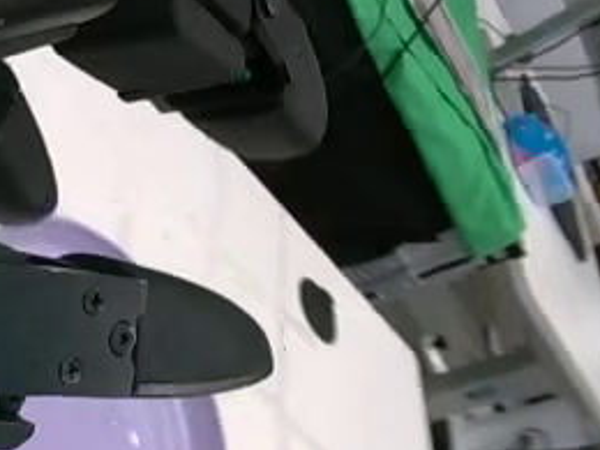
* **measured depth of the point at (88, 197):** 0.55 meters
* **the point at (531, 421) camera range:** 2.99 meters
* **straight-line distance the point at (250, 356) to the point at (282, 423):** 0.53 meters
* **nearest to cam (the point at (250, 356)|the point at (282, 423)):** the point at (250, 356)
* **less depth (the point at (102, 144) vs the point at (123, 45)):** the point at (123, 45)
* **distance the point at (531, 421) to the point at (58, 141):** 2.67 meters
* **the point at (58, 141) z-depth:** 0.54 meters
